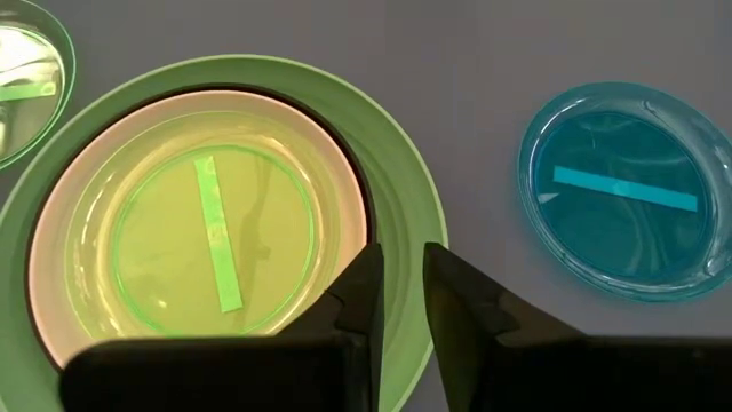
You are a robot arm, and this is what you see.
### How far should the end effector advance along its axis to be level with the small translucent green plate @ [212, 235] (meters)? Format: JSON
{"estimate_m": 0.120}

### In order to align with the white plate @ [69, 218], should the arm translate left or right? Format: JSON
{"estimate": "left"}

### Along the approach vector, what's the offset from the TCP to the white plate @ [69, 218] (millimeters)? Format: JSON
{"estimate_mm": 109}

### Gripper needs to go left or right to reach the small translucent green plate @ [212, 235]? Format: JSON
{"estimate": "left"}

